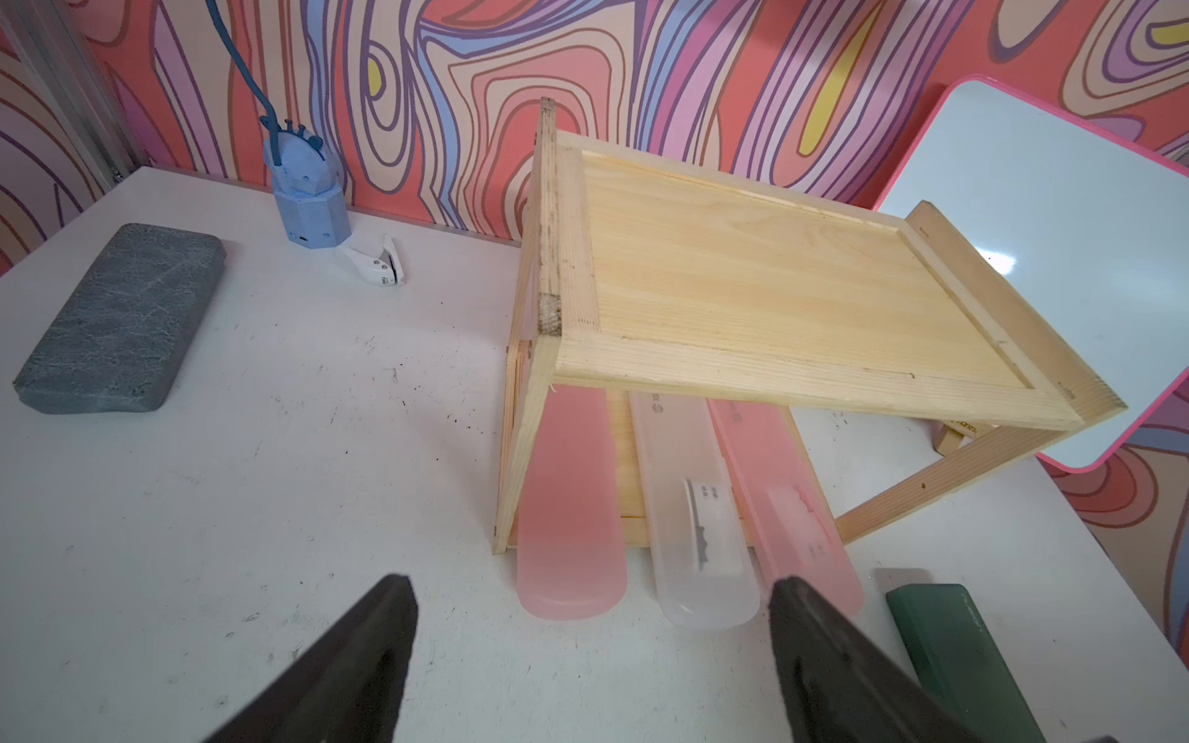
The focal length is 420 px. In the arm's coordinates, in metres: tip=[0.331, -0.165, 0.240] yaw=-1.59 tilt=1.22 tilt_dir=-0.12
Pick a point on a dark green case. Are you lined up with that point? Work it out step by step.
Dark green case: at (952, 637)
Where the gripper would land if it went straight down: (497, 704)
Offset right in the picture ≈ 0.360 m
Offset up in the picture ≈ 0.047 m
Picture right, in the arm's axes = (cos(yaw), sin(yaw)) = (cos(-1.59), sin(-1.59)) = (-0.019, -1.000)
Picture up, in the arm's axes = (-sin(yaw), cos(yaw)) = (1.000, -0.019)
Move = offset right · picture right + offset up · picture up = 0.360 · (-0.019, -1.000) + 0.047 · (1.000, -0.019) = (0.040, -0.361) m
Target = tip + move = (0.331, -0.165) + (0.040, -0.361) = (0.371, -0.526) m
Distance to move = √(0.040² + (-0.361)²) = 0.363 m
Lined up (within 0.02 m)? 0.363 ≥ 0.02, so no
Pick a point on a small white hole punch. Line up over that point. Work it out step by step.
Small white hole punch: at (376, 260)
Where the gripper would land if it went straight down: (497, 704)
Offset right in the picture ≈ -0.177 m
Offset up in the picture ≈ 0.330 m
Picture right, in the arm's axes = (cos(yaw), sin(yaw)) = (cos(-1.59), sin(-1.59)) = (-0.019, -1.000)
Picture up, in the arm's axes = (-sin(yaw), cos(yaw)) = (1.000, -0.019)
Move = offset right · picture right + offset up · picture up = -0.177 · (-0.019, -1.000) + 0.330 · (1.000, -0.019) = (0.333, 0.171) m
Target = tip + move = (0.331, -0.165) + (0.333, 0.171) = (0.664, 0.006) m
Distance to move = √(0.333² + 0.171²) = 0.374 m
Lined up to begin with (within 0.02 m)? 0.374 ≥ 0.02, so no
